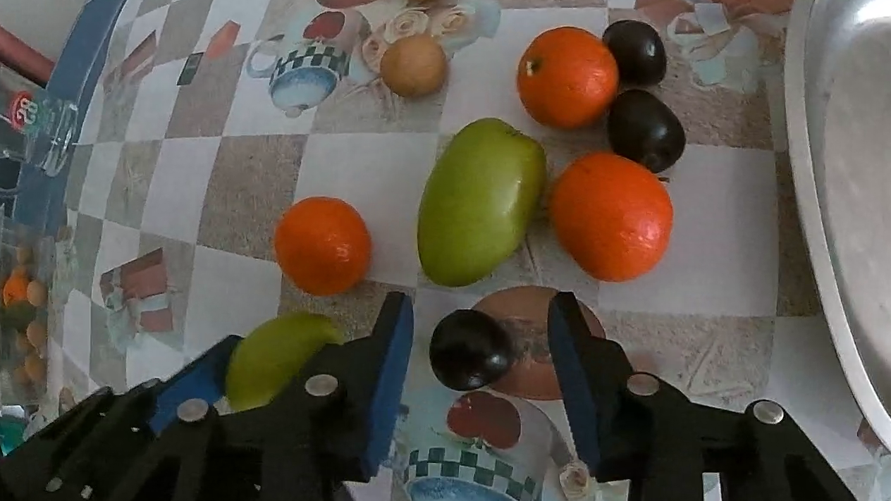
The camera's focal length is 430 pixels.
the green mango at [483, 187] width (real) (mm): 33
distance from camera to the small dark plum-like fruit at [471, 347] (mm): 127
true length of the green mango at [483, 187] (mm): 53
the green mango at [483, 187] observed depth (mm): 126
